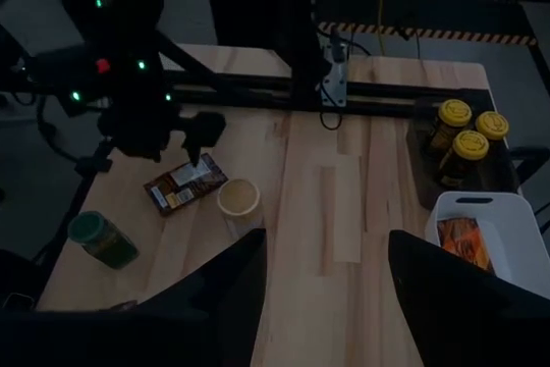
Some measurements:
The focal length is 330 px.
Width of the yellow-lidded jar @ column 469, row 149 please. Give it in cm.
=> 4.7
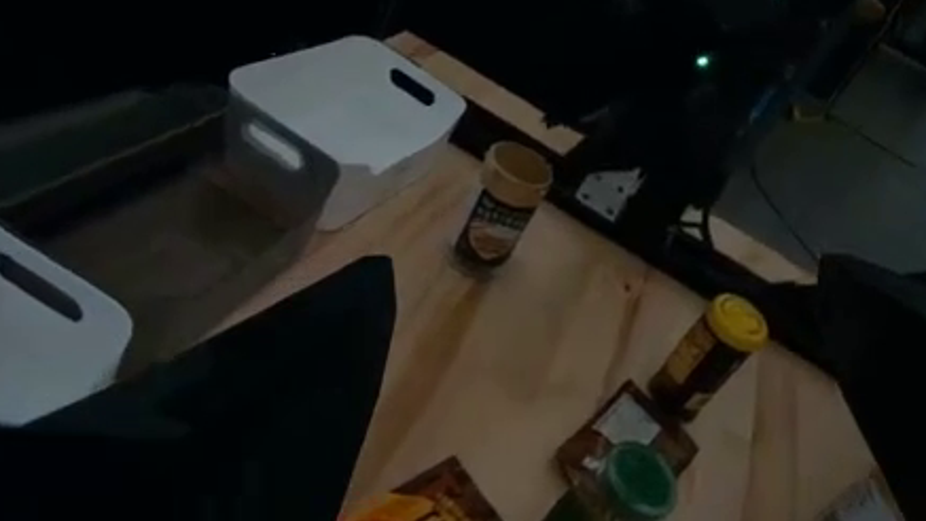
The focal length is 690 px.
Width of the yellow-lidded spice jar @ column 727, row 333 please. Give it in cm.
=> 4.7
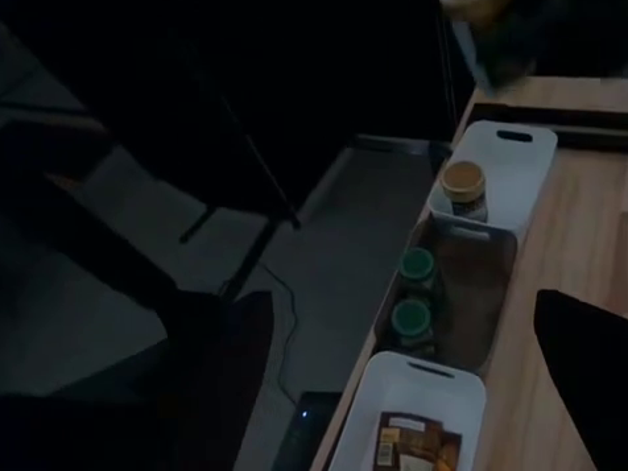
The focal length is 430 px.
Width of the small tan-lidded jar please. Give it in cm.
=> 5.2
